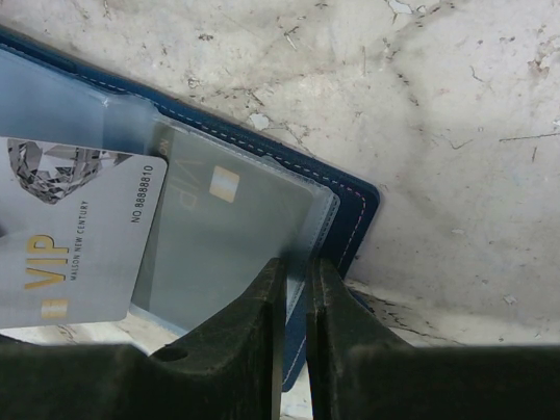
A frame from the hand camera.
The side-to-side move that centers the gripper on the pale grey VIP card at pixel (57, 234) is 7.8 cm left.
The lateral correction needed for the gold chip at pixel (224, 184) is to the left.
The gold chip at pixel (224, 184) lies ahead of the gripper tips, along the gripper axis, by 1.7 cm.
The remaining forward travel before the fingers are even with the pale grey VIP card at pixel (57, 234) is 0.6 cm.
